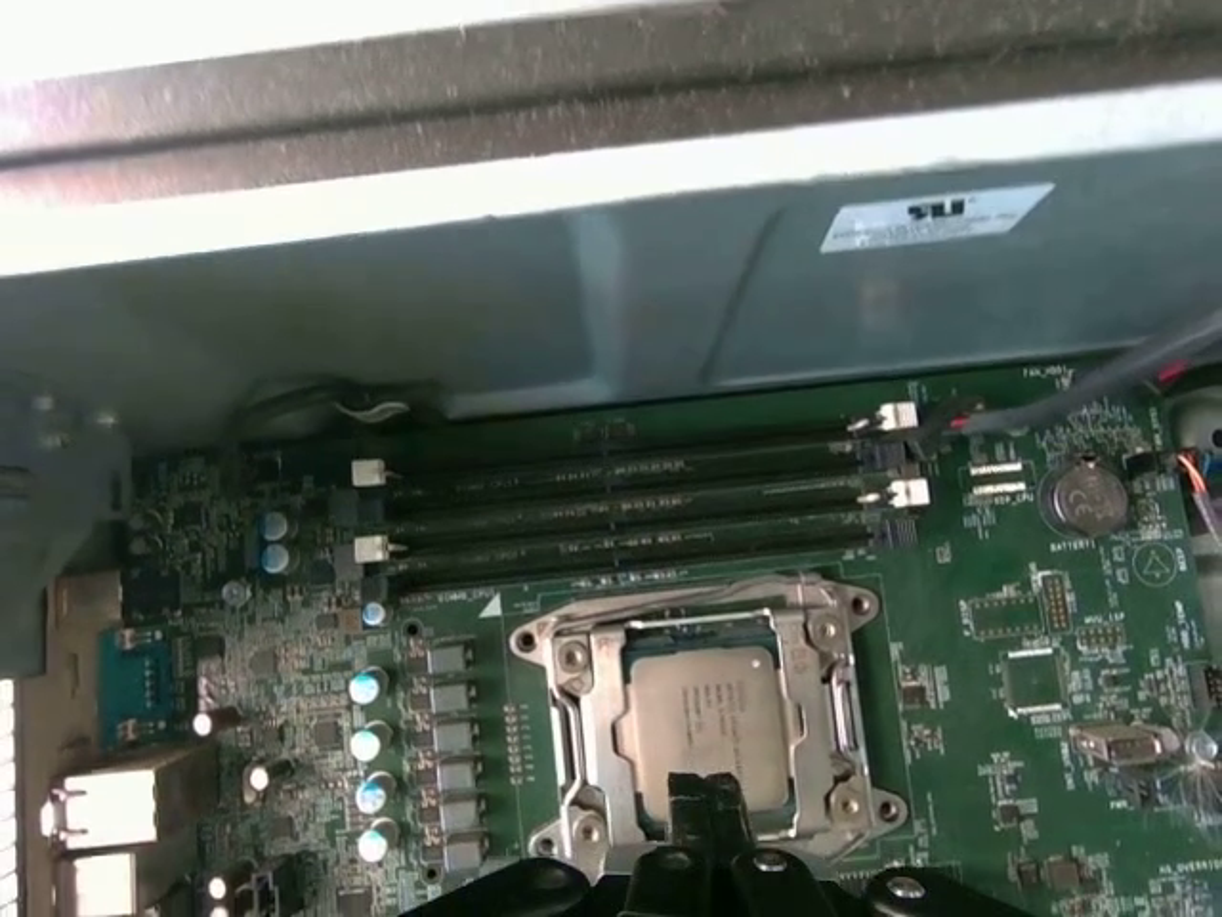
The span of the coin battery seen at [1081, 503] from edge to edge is 2.2 centimetres.
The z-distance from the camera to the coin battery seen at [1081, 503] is 20.9 centimetres.
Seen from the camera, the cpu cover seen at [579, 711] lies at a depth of 20.7 centimetres.
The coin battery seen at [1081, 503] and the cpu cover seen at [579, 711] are 15.0 centimetres apart.
